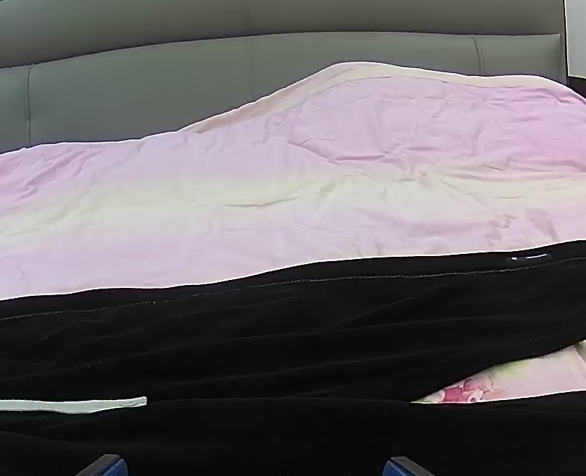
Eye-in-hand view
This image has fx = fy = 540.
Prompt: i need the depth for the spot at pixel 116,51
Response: Around 140.2 centimetres

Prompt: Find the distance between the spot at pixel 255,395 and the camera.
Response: Around 48.1 centimetres

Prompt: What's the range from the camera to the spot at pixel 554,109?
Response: Around 120.9 centimetres

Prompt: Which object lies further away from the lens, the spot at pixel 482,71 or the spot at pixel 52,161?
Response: The spot at pixel 482,71

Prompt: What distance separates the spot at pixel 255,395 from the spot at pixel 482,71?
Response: Around 131.7 centimetres

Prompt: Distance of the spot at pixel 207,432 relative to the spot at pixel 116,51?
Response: Around 127.1 centimetres

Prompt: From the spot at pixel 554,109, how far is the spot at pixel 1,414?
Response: Around 130.2 centimetres

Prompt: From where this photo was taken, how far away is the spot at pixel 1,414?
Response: Around 43.4 centimetres

